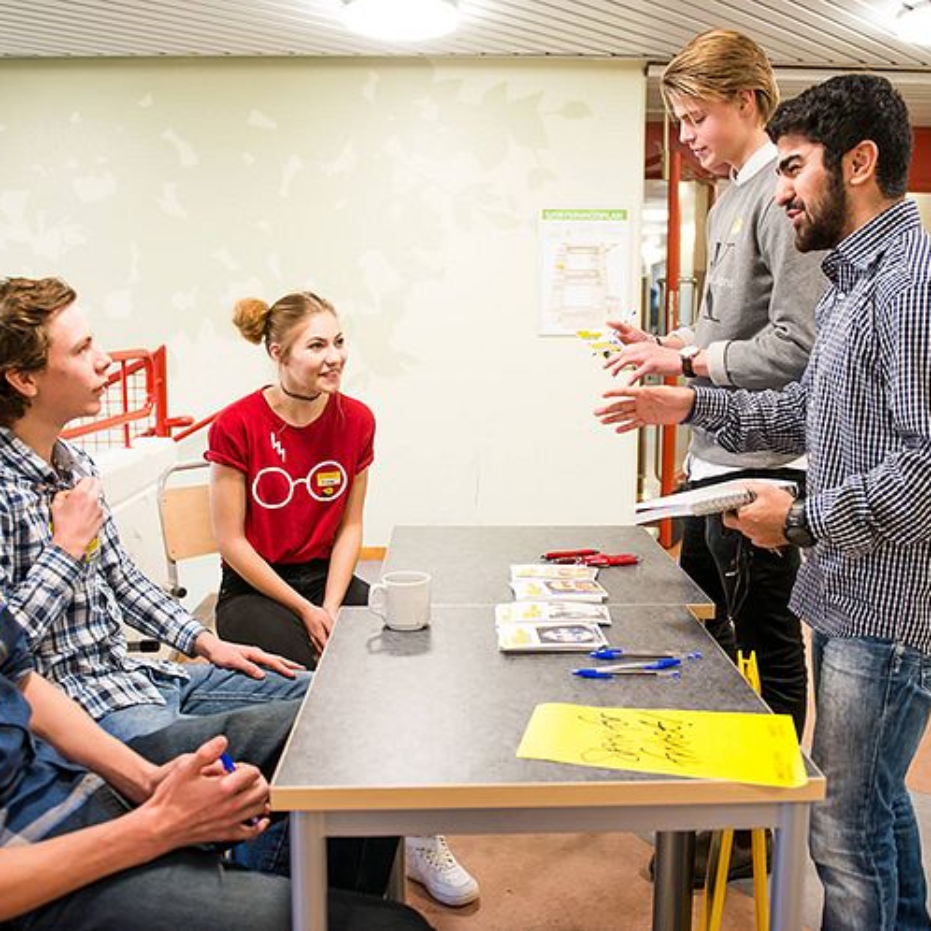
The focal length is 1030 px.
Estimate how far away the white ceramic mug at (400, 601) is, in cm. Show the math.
Edge pixels: (369, 601), (431, 601)
Physical size across the line of sight: about 10.3 cm
Size in pixels = 431 - 369 = 62 px
Depth = focal length * physical size / size in pixels = 1030 * 10.3 / 62 = 171.1 cm
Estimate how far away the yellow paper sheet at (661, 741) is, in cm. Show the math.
Edge pixels: (522, 734), (803, 757)
Physical size across the line of sight: about 34.0 cm
Size in pixels = sqrt((803 - 522)^2 + (757 - 734)^2) = 282 px
Depth = focal length * physical size / size in pixels = 1030 * 34.0 / 282 = 124.2 cm
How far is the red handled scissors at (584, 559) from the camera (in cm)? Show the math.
Edge pixels: (544, 554), (638, 562)
Physical size across the line of sight: about 19.9 cm
Size in pixels = sqrt((638 - 544)^2 + (562 - 554)^2) = 94 px
Depth = focal length * physical size / size in pixels = 1030 * 19.9 / 94 = 218.1 cm
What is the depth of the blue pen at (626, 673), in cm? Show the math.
Edge pixels: (571, 673), (680, 672)
Physical size across the line of sight: about 15.6 cm
Size in pixels = sqrt((680 - 571)^2 + (673 - 672)^2) = 109 px
Depth = focal length * physical size / size in pixels = 1030 * 15.6 / 109 = 147.4 cm
